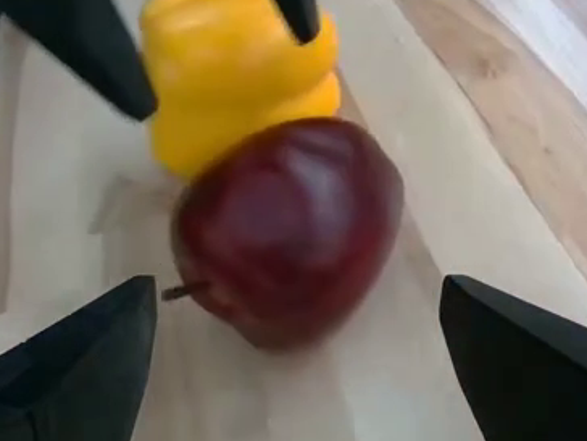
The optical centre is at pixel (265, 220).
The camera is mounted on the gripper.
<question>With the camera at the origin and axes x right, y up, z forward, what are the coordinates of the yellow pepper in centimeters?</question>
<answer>(-0.6, 4.5, 18.0)</answer>
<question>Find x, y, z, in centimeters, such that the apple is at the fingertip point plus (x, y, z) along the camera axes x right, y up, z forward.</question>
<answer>(-0.3, 1.9, 3.1)</answer>
